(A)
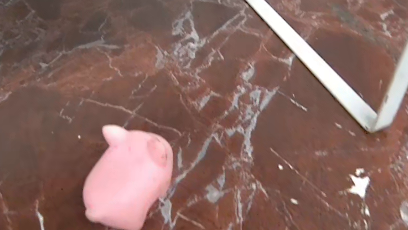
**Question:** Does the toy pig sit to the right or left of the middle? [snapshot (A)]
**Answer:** left

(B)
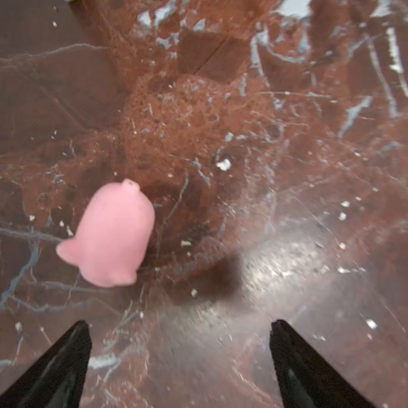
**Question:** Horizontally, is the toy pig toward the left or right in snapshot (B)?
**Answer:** left

